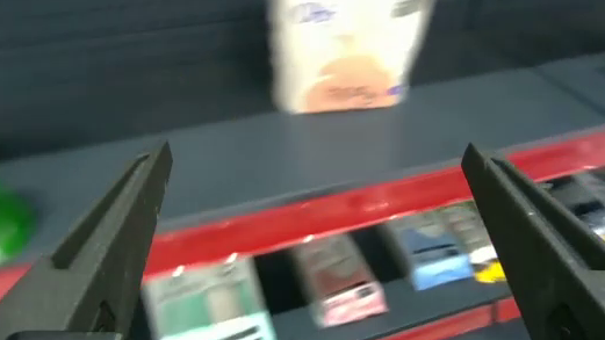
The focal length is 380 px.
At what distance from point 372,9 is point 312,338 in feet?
1.80

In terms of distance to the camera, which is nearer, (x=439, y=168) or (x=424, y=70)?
(x=439, y=168)

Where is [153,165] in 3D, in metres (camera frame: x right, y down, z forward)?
(-0.046, -0.001, 0.117)

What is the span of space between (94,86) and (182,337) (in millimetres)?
411

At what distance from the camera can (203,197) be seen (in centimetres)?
35.6

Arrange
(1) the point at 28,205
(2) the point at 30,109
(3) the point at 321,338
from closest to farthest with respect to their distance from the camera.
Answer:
1. (1) the point at 28,205
2. (2) the point at 30,109
3. (3) the point at 321,338

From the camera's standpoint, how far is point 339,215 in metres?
0.37

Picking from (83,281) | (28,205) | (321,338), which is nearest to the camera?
(83,281)

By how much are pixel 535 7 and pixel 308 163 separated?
0.57 m

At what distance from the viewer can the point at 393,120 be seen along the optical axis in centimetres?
44.1

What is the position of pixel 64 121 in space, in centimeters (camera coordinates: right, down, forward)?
(-28.8, -5.9, 45.0)

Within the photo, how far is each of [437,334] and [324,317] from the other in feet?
0.72

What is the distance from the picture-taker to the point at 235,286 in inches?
25.87

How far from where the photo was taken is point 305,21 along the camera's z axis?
1.212 ft

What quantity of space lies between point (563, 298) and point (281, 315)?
0.68m

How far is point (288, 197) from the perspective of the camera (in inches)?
13.99

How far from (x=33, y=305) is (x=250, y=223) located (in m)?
0.28

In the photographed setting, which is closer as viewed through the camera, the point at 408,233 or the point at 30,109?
the point at 30,109

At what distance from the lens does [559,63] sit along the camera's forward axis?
0.54 meters

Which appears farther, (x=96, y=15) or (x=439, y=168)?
(x=96, y=15)

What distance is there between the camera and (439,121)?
438mm

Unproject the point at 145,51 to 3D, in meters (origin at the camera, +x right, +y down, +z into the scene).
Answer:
(-0.220, -0.166, 0.526)

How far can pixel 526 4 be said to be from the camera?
0.67 meters
